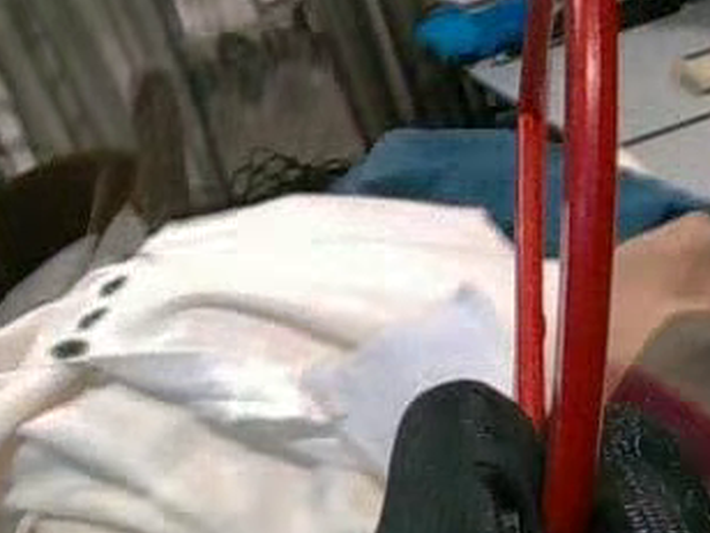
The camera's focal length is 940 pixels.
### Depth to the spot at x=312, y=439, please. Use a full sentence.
The distance between the camera and the spot at x=312, y=439 comes out to 243 millimetres.

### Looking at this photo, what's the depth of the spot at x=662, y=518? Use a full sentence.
The range from the camera to the spot at x=662, y=518 is 67 millimetres.

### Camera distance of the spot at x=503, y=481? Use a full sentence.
From the look of it, the spot at x=503, y=481 is 68 millimetres from the camera.

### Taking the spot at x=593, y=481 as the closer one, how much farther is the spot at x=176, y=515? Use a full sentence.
Relative to the spot at x=593, y=481, the spot at x=176, y=515 is further back by 191 millimetres.

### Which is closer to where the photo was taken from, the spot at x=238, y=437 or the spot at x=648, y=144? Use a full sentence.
Of the spot at x=238, y=437 and the spot at x=648, y=144, the one in front from the camera's view is the spot at x=238, y=437.

